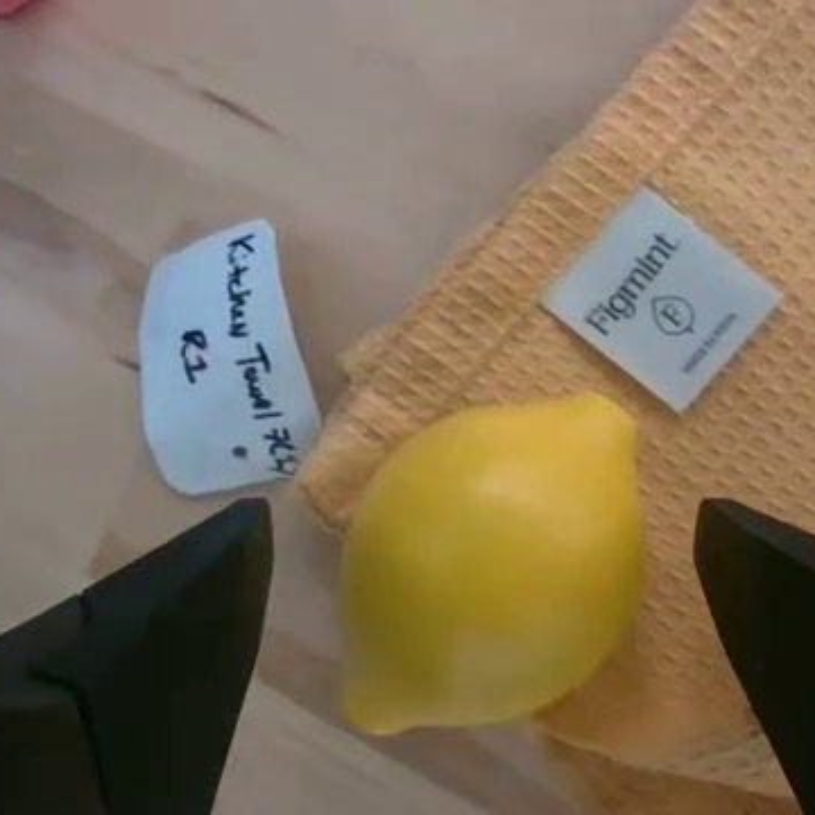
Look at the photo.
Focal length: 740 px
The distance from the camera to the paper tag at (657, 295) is 0.12 m.
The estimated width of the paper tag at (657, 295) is 0.03 m.
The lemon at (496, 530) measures 0.04 m across.
